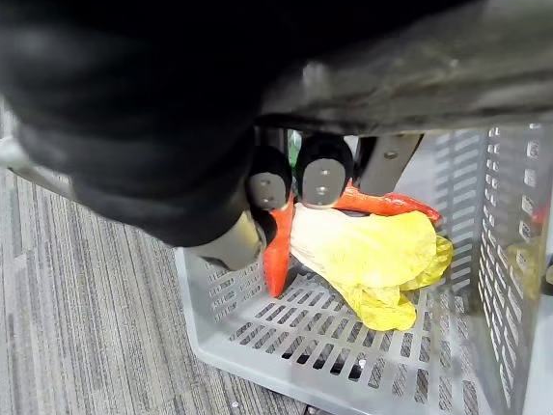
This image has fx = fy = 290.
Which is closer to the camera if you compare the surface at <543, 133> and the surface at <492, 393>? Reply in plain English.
Checking the surface at <543, 133> against the surface at <492, 393>, the one with less depth is the surface at <543, 133>.
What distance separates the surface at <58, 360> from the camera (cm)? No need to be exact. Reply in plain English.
The depth of the surface at <58, 360> is 71 centimetres.
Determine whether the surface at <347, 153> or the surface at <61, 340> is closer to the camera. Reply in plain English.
Looking at the surface at <347, 153> and the surface at <61, 340>, what sits nearer the lens is the surface at <347, 153>.
